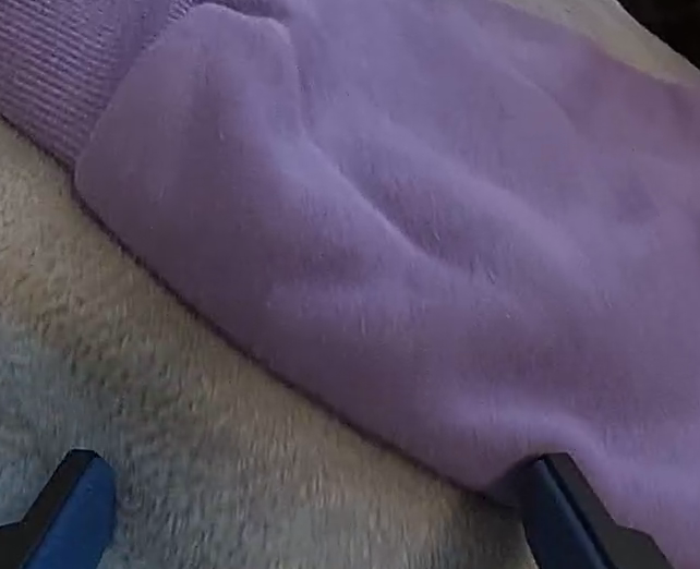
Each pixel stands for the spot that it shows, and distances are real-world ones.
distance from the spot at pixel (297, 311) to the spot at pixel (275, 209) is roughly 0.017 m
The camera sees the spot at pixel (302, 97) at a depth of 0.118 m.
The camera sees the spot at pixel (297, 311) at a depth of 0.108 m.
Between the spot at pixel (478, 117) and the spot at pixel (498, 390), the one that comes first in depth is the spot at pixel (498, 390).
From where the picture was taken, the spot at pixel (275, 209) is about 0.106 m away.
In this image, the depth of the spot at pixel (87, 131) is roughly 0.111 m.
